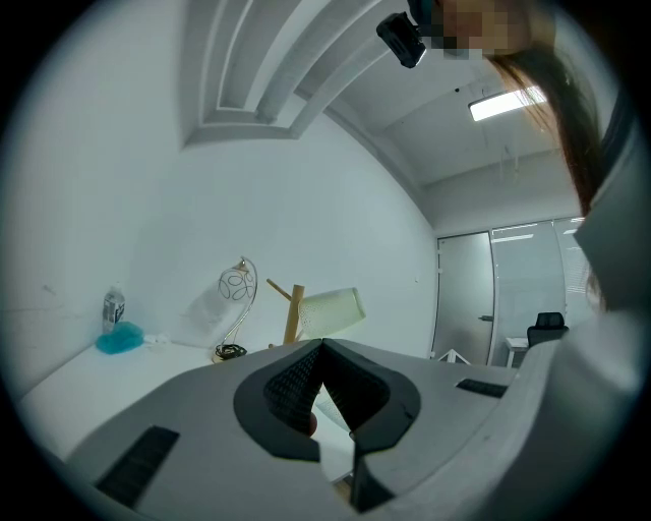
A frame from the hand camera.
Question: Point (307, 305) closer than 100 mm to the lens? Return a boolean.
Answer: false

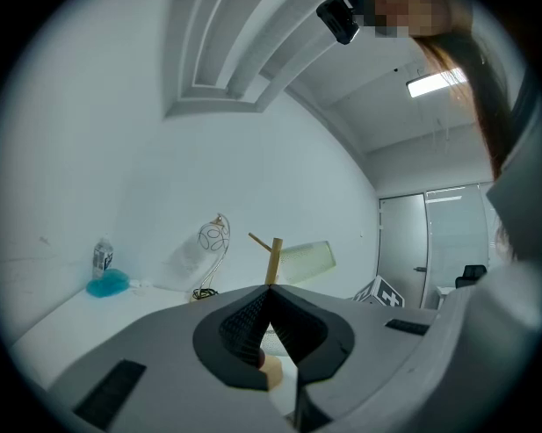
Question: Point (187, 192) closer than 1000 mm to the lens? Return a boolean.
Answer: true

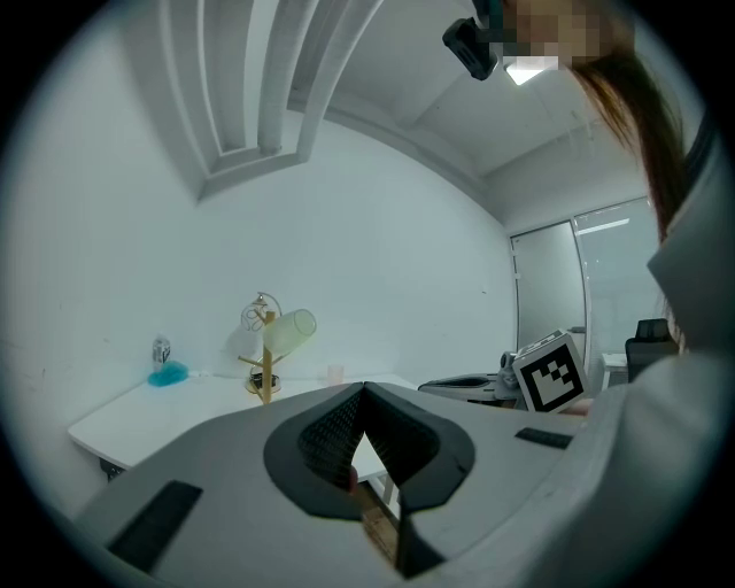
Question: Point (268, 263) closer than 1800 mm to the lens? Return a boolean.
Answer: true

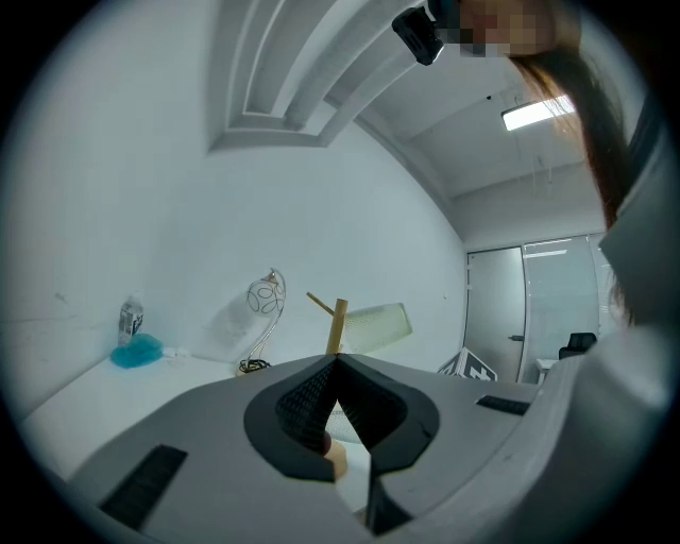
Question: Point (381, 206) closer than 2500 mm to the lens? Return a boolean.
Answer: true

